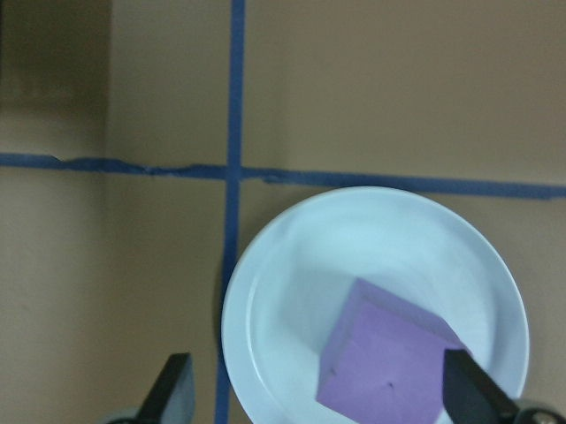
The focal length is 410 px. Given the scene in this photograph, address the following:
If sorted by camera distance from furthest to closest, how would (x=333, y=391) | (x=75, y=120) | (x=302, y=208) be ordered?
(x=75, y=120), (x=302, y=208), (x=333, y=391)

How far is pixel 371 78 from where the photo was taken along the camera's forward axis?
0.893ft

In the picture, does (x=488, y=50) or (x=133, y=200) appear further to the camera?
(x=133, y=200)

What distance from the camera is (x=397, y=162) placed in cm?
27.1

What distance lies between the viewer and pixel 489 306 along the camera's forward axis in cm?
26.3

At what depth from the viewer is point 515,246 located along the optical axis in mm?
264

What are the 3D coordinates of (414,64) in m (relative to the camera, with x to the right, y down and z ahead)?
(0.084, -0.096, 0.268)

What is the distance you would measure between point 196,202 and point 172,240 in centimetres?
3.3

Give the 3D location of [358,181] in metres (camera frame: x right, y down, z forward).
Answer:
(0.048, -0.020, 0.275)

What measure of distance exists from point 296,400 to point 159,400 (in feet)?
0.613

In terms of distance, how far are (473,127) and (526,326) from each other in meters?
0.130

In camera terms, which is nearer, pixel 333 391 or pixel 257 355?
pixel 333 391

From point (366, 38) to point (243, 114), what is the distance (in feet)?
0.317

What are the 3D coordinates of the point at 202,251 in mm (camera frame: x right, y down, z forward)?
(-60, 28, 292)

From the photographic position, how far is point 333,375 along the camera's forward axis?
0.238 m

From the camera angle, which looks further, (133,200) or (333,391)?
(133,200)

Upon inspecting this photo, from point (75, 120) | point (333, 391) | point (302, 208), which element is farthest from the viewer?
point (75, 120)

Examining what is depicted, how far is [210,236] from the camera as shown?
0.952 ft

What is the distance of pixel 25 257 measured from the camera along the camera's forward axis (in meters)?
0.313

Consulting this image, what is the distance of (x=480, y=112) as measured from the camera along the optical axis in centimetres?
26.3

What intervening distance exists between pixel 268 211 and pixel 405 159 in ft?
0.323

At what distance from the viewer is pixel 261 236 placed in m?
0.276

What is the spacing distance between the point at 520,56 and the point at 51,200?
1.124ft
